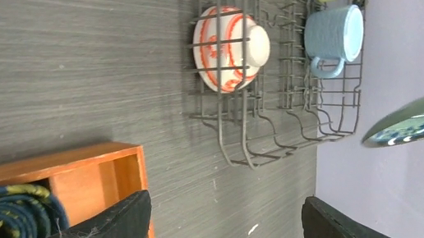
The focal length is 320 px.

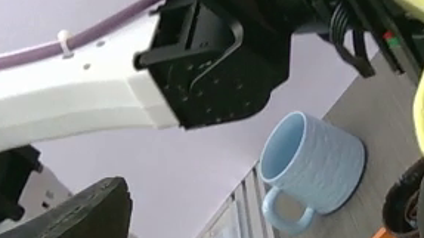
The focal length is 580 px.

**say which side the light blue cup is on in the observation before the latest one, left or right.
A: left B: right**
B

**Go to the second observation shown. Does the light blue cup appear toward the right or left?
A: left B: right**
B

